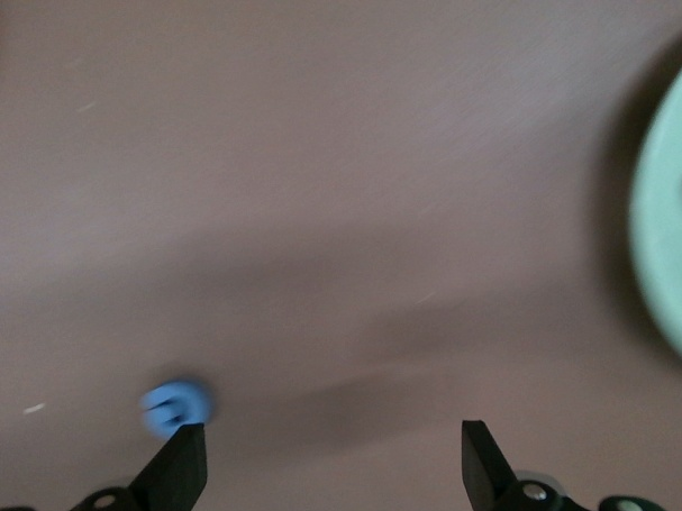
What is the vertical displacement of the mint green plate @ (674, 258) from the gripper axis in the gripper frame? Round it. Should be 6 centimetres up.
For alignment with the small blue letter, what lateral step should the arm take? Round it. 9 centimetres left.
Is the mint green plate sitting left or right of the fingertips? I'd say right.
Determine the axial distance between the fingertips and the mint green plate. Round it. About 5 centimetres along the axis.
